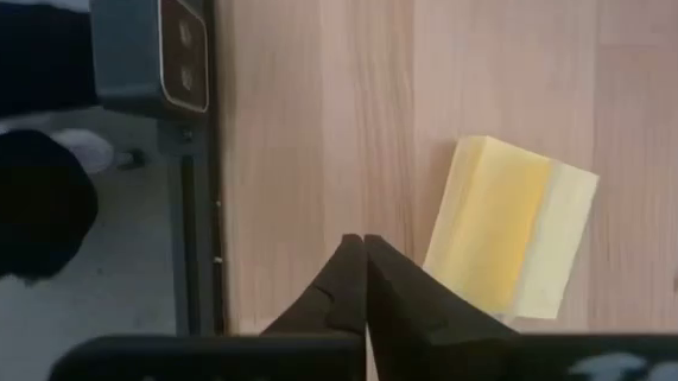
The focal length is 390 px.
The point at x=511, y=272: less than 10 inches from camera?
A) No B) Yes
B
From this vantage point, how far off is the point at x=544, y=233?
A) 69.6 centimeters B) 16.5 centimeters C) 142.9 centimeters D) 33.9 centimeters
B
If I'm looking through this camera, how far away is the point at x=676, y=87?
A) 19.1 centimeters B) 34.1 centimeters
A
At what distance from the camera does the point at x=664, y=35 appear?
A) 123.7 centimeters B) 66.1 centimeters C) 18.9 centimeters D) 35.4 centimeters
C
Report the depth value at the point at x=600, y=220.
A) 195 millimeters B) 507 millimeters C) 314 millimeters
A
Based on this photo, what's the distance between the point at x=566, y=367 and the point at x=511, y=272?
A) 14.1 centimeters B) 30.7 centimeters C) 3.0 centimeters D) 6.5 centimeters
A
